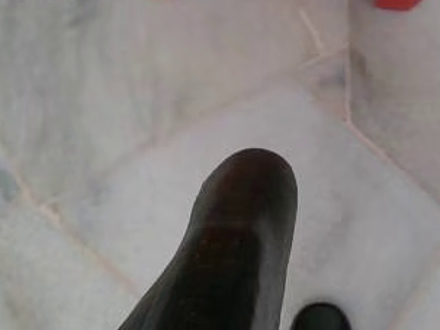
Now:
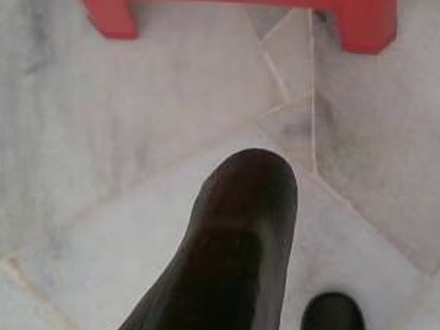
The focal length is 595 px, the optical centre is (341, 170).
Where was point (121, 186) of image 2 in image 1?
[160, 134]
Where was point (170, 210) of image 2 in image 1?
[208, 157]
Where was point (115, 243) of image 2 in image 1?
[154, 189]
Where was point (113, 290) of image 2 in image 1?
[152, 234]
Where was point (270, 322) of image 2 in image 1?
on the gripper
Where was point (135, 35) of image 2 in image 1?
out of view
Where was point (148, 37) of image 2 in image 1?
out of view
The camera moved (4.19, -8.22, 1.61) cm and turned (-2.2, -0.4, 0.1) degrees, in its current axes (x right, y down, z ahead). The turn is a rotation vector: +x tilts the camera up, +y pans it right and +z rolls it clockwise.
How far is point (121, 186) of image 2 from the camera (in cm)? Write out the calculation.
Match in image 1: (160, 134)
Lens distortion: small
Corrected for the turn = (160, 134) rotated by (2.2, 0.4, -0.1) degrees = (164, 111)
Disparity in y = 111 - 186 = -75 px
Pixels from centre = 111 - 170 = -59 px
Depth = (focal length * move down - pixels from centre * move ahead) / disparity = (595 * (-8.22) - (-59) * 1.61) / (-75) = (-4890.9 - (-94.99)) / (-75) = -4795.91 / (-75) = 63.9 cm
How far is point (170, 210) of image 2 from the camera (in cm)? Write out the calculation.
Match in image 1: (208, 157)
Lens distortion: small
Corrected for the turn = (208, 157) rotated by (2.2, 0.4, -0.1) degrees = (212, 134)
Disparity in y = 134 - 210 = -76 px
Pixels from centre = 134 - 170 = -36 px
Depth = (focal length * move down - pixels from centre * move ahead) / disparity = (595 * (-8.22) - (-36) * 1.61) / (-76) = (-4890.9 - (-57.96)) / (-76) = -4832.94 / (-76) = 63.6 cm
